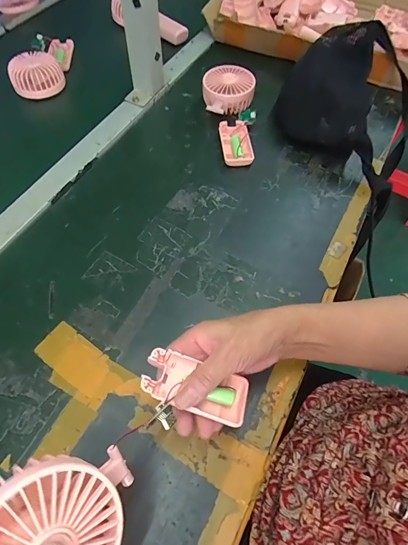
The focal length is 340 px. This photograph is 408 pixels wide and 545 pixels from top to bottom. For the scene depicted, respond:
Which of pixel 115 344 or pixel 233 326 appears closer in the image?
pixel 233 326

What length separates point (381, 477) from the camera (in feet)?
0.851

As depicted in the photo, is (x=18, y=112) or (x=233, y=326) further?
(x=18, y=112)

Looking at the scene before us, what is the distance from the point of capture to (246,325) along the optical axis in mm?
295

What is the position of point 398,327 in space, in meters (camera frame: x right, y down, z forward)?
(0.182, 0.051, 0.318)

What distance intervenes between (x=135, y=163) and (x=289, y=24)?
489 millimetres

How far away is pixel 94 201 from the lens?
493mm

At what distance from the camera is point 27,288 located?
0.416 metres

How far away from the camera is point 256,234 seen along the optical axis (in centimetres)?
46.0

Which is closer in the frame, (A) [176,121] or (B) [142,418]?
(B) [142,418]

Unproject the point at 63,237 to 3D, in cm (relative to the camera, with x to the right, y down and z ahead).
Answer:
(-18.8, -4.7, 45.5)

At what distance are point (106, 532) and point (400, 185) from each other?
1512 millimetres

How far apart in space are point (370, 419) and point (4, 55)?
0.896 meters

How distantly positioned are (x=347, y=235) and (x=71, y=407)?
1.307 ft

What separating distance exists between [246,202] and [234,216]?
0.031 metres

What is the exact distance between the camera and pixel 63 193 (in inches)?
19.44

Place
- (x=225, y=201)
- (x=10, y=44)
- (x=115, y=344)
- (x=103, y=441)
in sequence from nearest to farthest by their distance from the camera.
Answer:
(x=103, y=441)
(x=115, y=344)
(x=225, y=201)
(x=10, y=44)

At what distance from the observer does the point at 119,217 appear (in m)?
0.478

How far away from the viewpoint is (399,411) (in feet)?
1.124

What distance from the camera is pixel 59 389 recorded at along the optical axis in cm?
35.5

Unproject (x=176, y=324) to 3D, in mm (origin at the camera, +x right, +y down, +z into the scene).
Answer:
(-32, 60, 391)

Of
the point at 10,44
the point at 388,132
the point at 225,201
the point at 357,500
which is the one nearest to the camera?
the point at 357,500

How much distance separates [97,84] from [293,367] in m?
0.606
